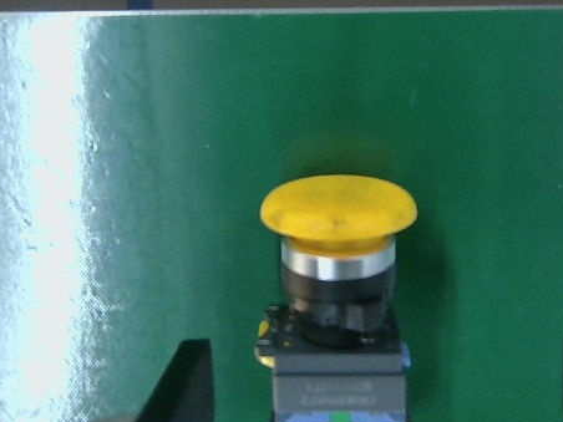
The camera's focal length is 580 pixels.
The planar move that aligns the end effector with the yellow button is 0.014 metres to the left and 0.040 metres up.
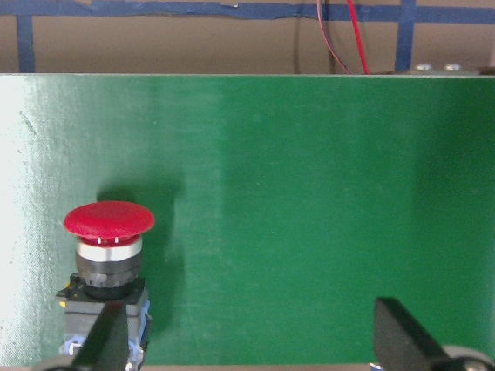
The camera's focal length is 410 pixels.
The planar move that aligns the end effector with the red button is 0.060 metres to the left and 0.029 metres up.
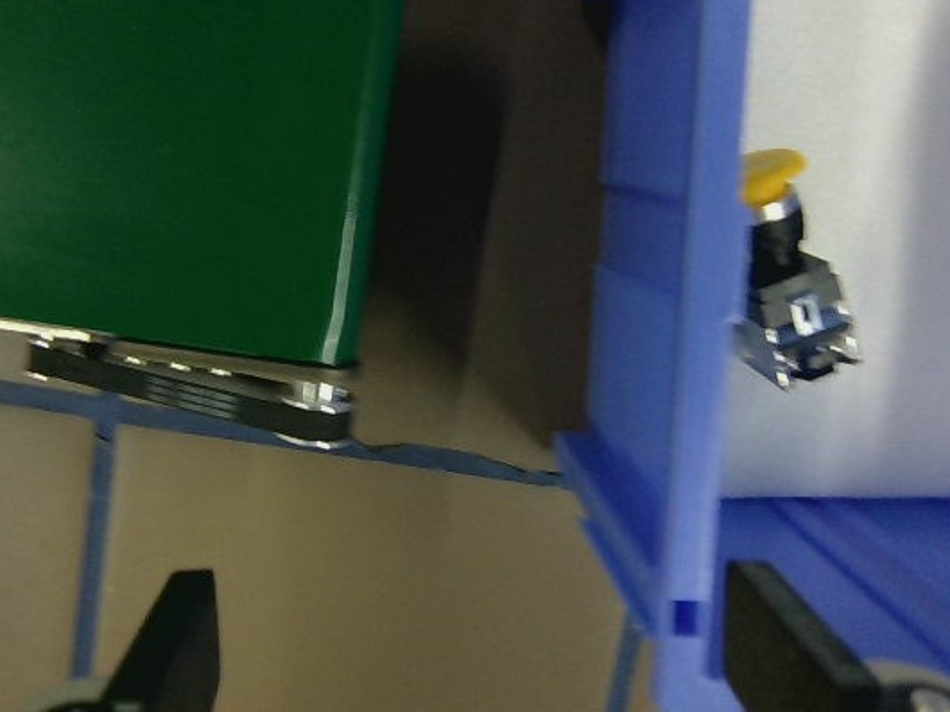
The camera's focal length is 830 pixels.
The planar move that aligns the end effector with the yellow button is 0.115 metres to the right and 0.082 metres up.
